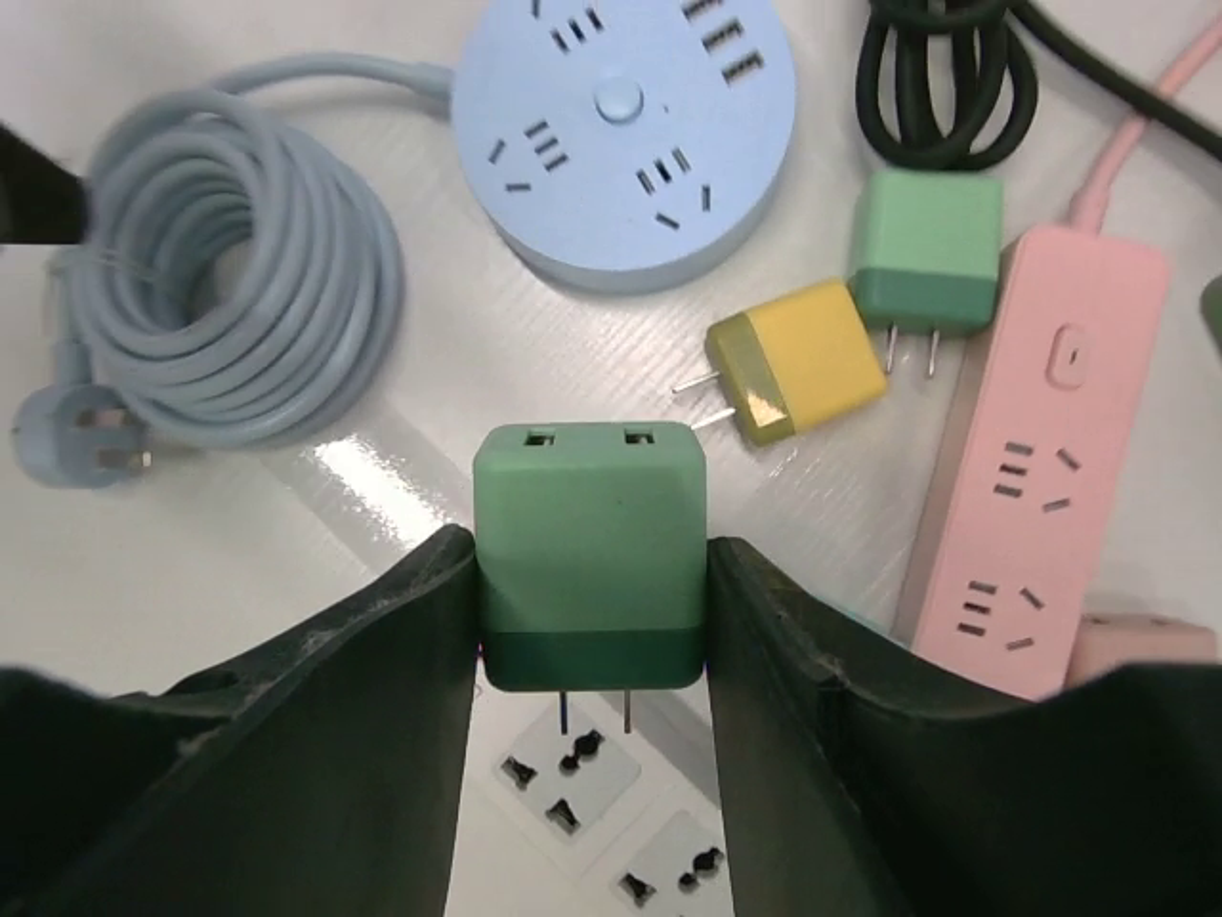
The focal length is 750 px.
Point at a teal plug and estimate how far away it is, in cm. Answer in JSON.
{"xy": [927, 237], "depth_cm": 22.4}
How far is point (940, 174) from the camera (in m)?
0.225
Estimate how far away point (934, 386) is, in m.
0.247
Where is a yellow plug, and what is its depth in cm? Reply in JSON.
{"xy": [795, 363], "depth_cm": 22.6}
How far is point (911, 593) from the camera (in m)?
0.233
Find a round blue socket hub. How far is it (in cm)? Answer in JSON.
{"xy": [625, 125], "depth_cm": 23.0}
